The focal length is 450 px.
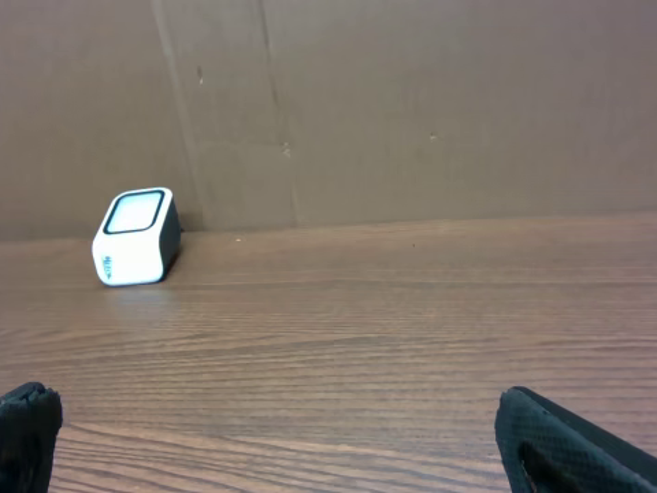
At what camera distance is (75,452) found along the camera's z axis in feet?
1.038

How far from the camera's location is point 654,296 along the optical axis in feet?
1.385

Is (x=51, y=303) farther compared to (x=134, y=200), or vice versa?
(x=134, y=200)

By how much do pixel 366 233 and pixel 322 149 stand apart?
127mm

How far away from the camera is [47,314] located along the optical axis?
50.3 centimetres

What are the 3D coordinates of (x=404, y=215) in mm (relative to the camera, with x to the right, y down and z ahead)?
(103, -43, 628)

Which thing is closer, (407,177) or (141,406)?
(141,406)

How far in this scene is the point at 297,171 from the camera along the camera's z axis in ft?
2.044

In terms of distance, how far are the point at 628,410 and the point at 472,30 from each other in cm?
40.6

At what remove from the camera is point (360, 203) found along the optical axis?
0.631 meters

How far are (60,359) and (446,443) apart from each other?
1.206 ft

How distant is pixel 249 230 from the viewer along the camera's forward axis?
665 mm

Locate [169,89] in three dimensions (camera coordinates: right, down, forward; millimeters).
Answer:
(-222, -218, 596)

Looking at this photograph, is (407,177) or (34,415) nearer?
(34,415)

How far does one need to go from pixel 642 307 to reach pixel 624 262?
8.0 cm

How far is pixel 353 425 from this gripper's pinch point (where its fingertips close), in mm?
248

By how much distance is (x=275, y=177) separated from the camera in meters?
0.631

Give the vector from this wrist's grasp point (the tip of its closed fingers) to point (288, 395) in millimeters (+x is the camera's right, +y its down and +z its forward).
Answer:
(-23, 84, 259)

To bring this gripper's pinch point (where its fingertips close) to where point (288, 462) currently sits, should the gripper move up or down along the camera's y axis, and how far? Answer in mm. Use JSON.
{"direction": "down", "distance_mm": 111}

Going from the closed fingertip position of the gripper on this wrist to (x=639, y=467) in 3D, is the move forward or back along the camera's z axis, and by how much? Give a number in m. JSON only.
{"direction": "back", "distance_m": 0.028}

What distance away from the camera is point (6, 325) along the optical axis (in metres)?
0.490

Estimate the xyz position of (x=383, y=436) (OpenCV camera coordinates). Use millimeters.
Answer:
(38, 131, 310)

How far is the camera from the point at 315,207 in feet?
2.110

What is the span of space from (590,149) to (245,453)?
0.514m

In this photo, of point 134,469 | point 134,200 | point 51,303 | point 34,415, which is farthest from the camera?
point 134,200

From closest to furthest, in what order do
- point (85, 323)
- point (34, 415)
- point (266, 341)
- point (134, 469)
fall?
point (34, 415), point (134, 469), point (266, 341), point (85, 323)

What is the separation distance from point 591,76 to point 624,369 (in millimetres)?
336
